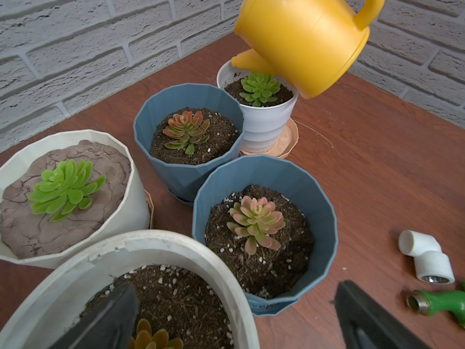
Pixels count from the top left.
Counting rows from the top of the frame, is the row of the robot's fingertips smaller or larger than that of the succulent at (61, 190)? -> larger
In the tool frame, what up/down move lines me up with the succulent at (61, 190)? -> down by 2.2 cm
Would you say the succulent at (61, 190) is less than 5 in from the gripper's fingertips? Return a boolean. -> false
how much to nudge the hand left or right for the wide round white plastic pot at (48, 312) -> left by 13.6 cm
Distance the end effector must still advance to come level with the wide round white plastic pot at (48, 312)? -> 3.0 cm
